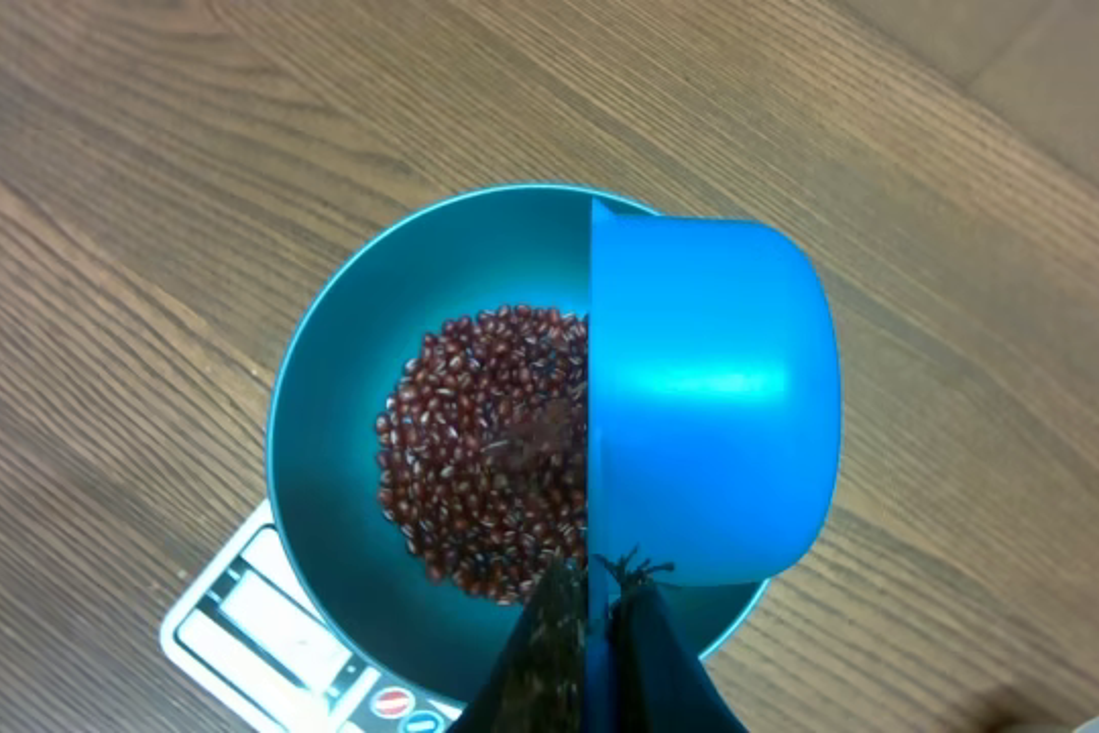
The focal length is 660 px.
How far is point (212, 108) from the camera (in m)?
0.322
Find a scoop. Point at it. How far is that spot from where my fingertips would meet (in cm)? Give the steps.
Where the fingertips would meet: at (613, 605), depth ≈ 9.5 cm
Scoop: at (713, 398), depth ≈ 10.5 cm
Forward = object depth − fingertip depth = 10.5 − 9.5 = 1.0 cm
Right of the fingertips ≈ 1.6 cm
Down from the fingertips ≈ -2.9 cm
Distance = √(forward² + right² + down²) = √(1.0² + 1.6² + (-2.9)²) = 3.5 cm
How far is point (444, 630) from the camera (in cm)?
22.4
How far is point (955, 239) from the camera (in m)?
0.375
